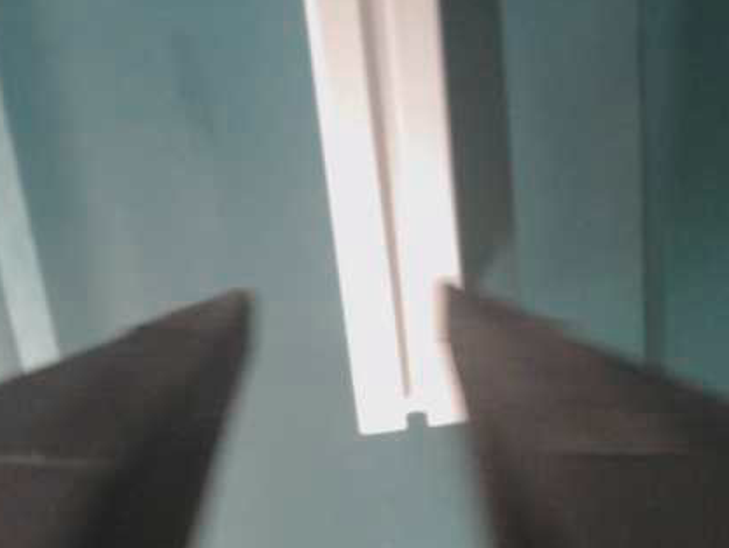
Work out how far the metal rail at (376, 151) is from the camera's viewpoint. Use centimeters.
around 26.0 centimeters
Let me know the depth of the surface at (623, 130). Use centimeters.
around 31.9 centimeters
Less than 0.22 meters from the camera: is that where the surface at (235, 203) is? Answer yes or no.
no
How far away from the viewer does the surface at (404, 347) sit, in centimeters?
around 28.3 centimeters
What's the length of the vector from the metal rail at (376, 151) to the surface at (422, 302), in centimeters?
around 4.1 centimeters
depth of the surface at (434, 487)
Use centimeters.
around 35.9 centimeters
